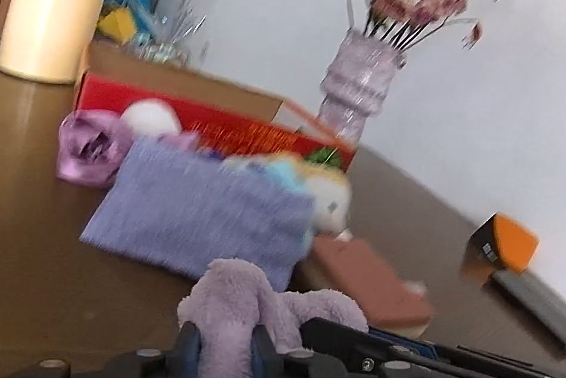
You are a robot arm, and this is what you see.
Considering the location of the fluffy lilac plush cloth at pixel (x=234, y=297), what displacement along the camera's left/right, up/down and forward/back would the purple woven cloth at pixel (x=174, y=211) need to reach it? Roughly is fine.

right: 4 cm, down: 3 cm, back: 14 cm

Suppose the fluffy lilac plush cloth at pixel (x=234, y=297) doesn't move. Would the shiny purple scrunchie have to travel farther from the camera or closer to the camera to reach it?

closer

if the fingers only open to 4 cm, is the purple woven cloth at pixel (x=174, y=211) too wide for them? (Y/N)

Y

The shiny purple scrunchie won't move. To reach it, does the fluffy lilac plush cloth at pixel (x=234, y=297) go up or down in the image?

up

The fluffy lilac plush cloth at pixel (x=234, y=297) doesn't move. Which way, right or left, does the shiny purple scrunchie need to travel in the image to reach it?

right

